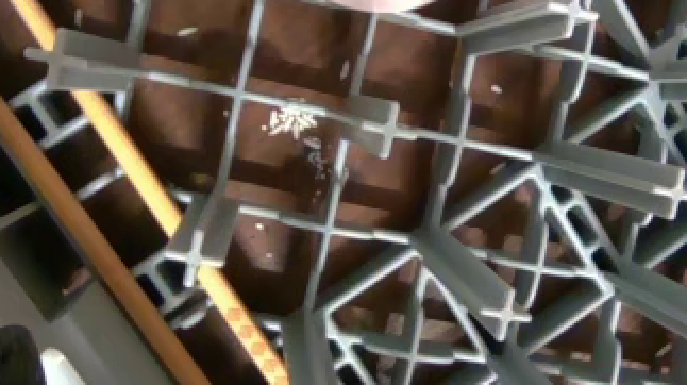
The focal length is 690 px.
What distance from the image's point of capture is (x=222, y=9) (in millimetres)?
242

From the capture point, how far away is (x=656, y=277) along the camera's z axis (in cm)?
23.7

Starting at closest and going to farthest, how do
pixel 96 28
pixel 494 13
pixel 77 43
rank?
pixel 77 43, pixel 494 13, pixel 96 28

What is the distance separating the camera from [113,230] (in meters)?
0.241

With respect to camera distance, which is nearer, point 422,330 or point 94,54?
point 94,54

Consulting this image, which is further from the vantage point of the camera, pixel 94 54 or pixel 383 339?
pixel 383 339

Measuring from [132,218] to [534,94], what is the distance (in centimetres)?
15.2

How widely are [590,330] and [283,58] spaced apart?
0.510 feet

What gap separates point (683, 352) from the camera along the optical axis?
0.270 metres

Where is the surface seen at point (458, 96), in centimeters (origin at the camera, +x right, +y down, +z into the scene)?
(4.0, -3.3, 23.7)

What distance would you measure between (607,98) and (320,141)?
0.355 ft

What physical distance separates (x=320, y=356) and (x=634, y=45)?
0.156 m

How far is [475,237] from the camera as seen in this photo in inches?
10.29

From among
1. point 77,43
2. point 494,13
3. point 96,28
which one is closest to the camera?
point 77,43

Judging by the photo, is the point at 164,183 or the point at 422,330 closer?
the point at 164,183

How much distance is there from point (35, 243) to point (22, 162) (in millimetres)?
26

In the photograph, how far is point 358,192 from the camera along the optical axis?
0.256 meters

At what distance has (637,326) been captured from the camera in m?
0.279

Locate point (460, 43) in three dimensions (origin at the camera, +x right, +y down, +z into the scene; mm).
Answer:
(41, -53, 239)

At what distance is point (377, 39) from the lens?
0.244m

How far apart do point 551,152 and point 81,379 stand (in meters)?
0.164

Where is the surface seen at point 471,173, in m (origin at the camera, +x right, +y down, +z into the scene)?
(0.047, -0.007, 0.252)

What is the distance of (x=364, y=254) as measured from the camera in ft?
0.828
